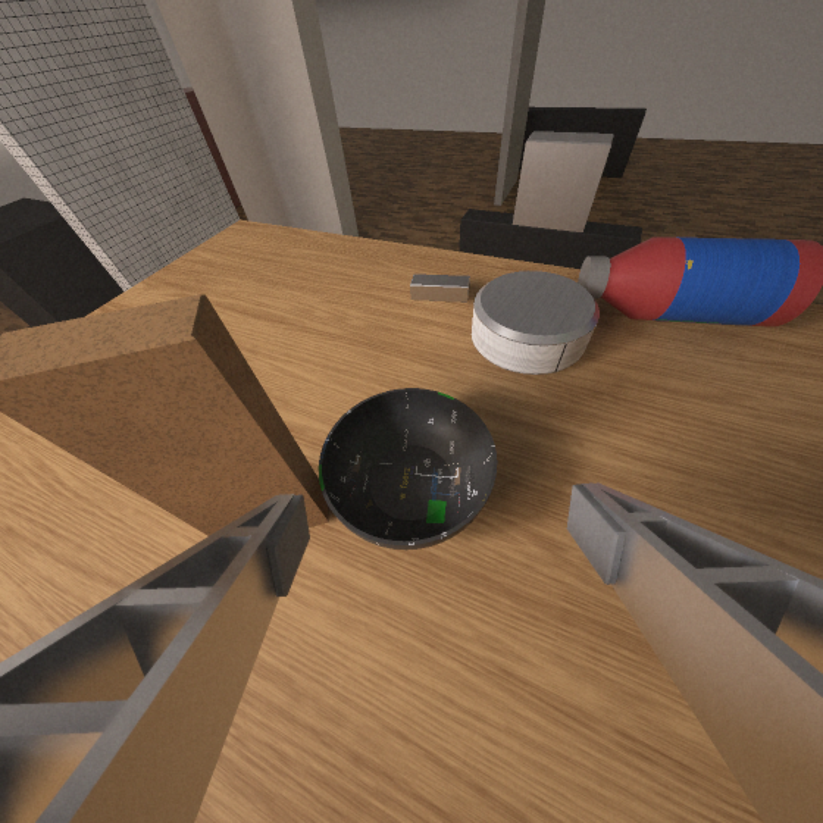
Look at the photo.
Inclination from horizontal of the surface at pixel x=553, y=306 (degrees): 0
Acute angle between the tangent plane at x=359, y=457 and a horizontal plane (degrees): 38
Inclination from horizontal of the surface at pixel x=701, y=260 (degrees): 33
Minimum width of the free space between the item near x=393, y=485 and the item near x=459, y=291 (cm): 13.4
